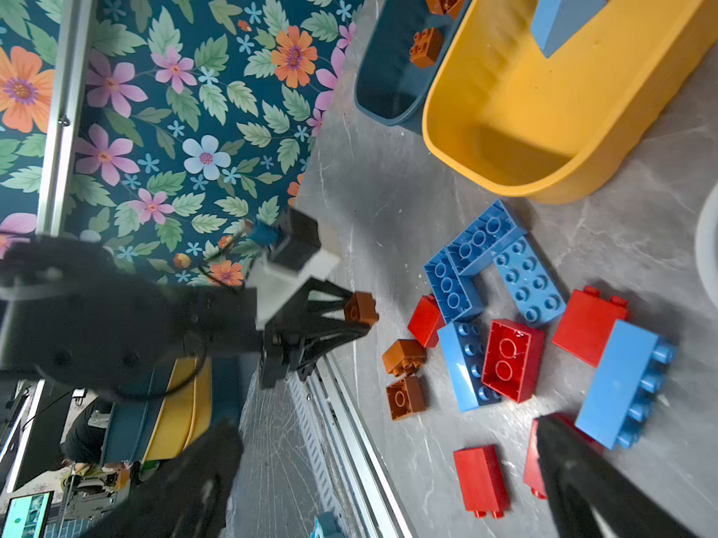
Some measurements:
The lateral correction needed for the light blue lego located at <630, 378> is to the right.
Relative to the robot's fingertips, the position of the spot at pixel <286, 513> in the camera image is lower.
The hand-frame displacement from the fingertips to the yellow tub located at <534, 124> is 13.0 centimetres to the right, 7.1 centimetres up and 21.8 centimetres forward.
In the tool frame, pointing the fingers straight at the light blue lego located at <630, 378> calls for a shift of 13.4 centimetres to the right and 3.7 centimetres down.
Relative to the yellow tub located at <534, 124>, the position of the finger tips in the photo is lower.
